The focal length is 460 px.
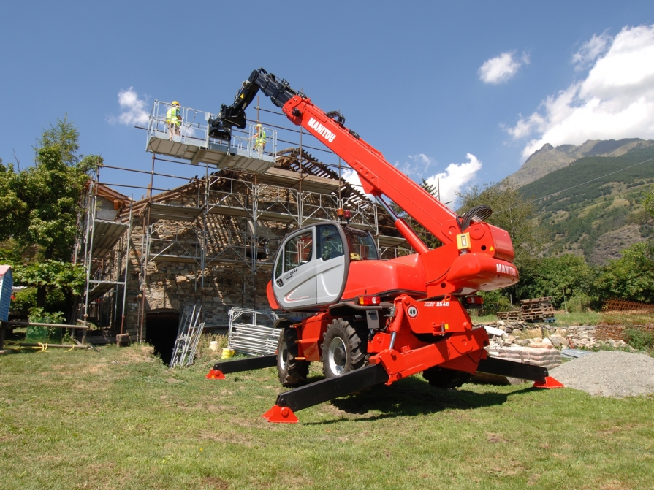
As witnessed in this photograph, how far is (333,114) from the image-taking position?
30.9 feet

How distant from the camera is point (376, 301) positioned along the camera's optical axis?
623 cm

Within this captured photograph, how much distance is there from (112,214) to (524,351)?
17.4m

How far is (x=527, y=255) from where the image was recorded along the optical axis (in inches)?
1188

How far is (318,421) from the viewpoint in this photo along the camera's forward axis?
5932 mm

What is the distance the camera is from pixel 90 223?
14.7m

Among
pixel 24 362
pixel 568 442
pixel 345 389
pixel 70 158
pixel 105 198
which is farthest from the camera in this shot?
pixel 70 158

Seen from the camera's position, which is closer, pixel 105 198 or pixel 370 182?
pixel 370 182

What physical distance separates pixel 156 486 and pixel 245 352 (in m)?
10.4

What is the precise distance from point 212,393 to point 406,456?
4.25m

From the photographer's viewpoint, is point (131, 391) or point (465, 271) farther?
point (131, 391)

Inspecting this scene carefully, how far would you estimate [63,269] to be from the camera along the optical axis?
13310 mm

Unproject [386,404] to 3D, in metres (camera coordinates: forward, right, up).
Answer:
(6.99, 0.92, -2.45)

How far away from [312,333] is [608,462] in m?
4.76

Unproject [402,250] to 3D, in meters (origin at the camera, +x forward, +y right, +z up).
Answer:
(21.69, 3.62, -0.24)

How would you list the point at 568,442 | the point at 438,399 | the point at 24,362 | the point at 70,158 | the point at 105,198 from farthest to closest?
the point at 70,158, the point at 105,198, the point at 24,362, the point at 438,399, the point at 568,442

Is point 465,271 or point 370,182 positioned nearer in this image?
point 465,271

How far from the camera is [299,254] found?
8.13 m

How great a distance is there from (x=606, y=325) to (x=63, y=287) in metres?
17.9

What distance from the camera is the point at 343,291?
22.6 feet

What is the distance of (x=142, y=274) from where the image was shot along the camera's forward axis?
51.7 feet

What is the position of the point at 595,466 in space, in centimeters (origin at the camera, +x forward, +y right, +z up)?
(386, 229, -189)

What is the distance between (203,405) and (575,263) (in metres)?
31.1
